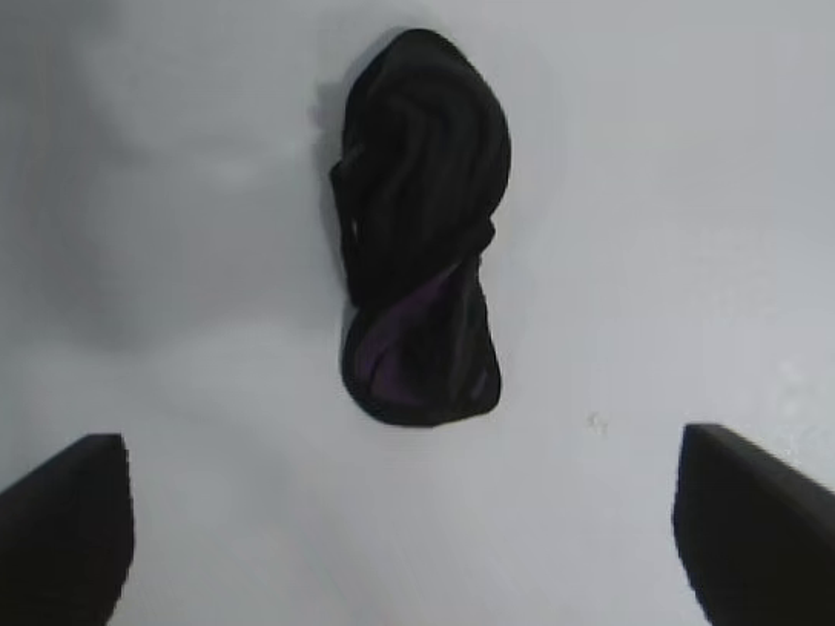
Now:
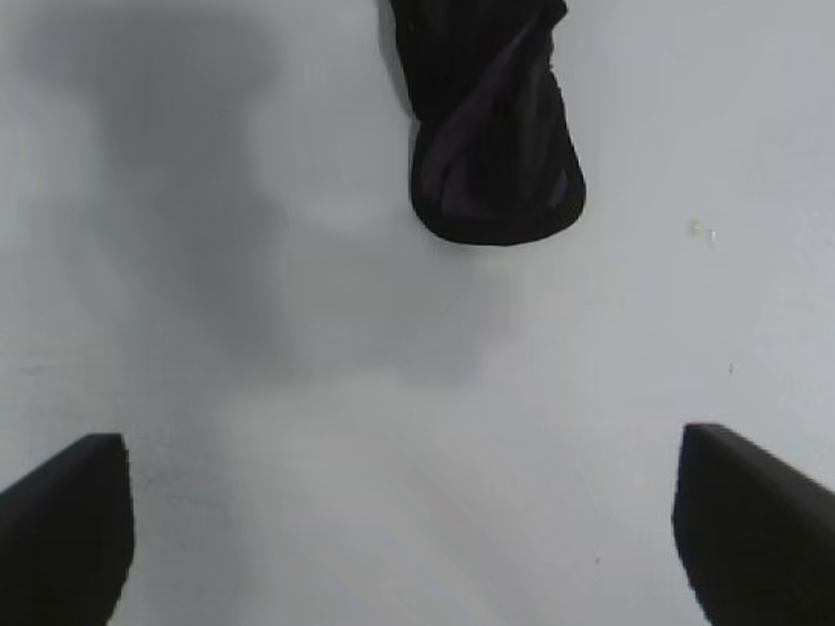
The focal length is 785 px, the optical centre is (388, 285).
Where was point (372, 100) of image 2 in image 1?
[309, 276]
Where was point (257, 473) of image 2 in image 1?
[170, 624]
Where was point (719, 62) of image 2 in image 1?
[619, 279]
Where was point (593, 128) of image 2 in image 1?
[510, 324]
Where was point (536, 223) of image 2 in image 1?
[458, 412]
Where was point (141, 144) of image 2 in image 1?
[70, 294]
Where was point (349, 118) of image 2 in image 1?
[285, 291]
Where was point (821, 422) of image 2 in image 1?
[687, 594]
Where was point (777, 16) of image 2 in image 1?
[669, 246]
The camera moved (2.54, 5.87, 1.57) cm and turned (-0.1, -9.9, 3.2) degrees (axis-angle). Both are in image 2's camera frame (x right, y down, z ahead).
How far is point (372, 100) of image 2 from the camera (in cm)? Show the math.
In image 1: (309, 276)
Lens distortion: small
Without the rotation = (309, 276) rotated by (0.1, 9.9, -3.2) degrees = (445, 275)
Disparity in y = 275 - 100 = 175 px
Pixels from centre = 275 - 285 = -10 px
Depth = (focal length × move down - pixels from centre × move ahead) / disparity = (785 × 5.87 - (-10) × 1.57) / 175 = (4607.95 - (-15.7)) / 175 = 4623.65 / 175 = 26.4 cm
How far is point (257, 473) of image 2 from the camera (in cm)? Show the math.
In image 1: (170, 624)
Lens distortion: small
Without the rotation = (170, 624) rotated by (0.1, 9.9, -3.2) degrees = (329, 620)
Disparity in y = 620 - 473 = 147 px
Pixels from centre = 620 - 285 = 335 px
Depth = (focal length × move down - pixels from centre × move ahead) / disparity = (785 × 5.87 - 335 × 1.57) / 147 = (4607.95 - 525.95) / 147 = 4082 / 147 = 27.8 cm
